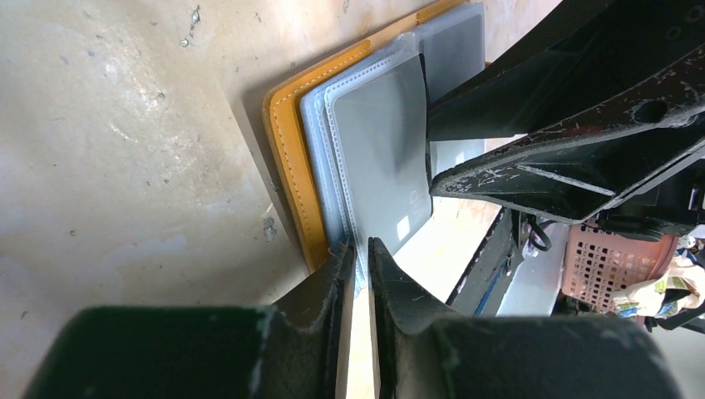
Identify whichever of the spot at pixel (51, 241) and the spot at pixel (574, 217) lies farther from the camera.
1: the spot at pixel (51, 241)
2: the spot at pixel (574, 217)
2

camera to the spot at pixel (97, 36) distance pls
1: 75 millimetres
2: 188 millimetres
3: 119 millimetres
1

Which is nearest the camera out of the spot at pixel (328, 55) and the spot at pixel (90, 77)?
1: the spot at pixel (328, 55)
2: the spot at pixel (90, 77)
2

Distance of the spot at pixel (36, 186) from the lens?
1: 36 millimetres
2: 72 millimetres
2

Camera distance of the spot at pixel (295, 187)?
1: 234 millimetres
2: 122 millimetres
2

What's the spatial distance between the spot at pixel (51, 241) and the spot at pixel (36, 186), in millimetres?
12 millimetres

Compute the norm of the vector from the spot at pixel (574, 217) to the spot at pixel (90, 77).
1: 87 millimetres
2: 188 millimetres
2

